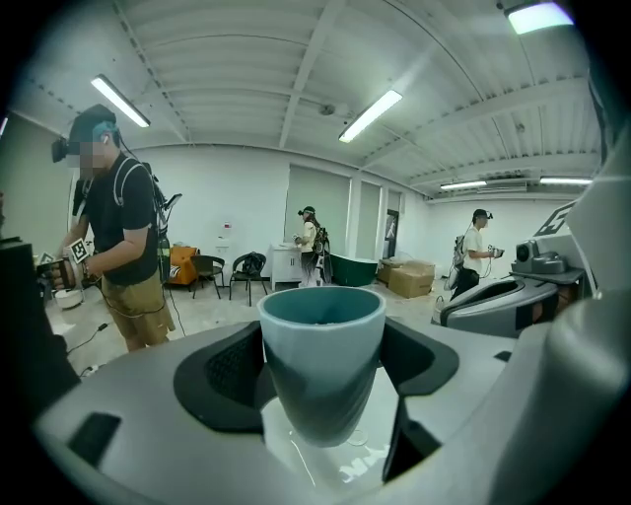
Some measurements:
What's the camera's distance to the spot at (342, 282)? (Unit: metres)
It's roughly 2.936m from the lens.
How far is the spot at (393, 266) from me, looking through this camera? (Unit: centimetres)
Approximately 306.1cm.
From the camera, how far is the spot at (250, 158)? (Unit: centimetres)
Looks like 244.5cm.
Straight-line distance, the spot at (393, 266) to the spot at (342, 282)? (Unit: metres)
approx 1.220m
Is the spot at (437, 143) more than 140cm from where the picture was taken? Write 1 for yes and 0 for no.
1
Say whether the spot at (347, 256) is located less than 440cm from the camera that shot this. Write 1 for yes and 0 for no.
1
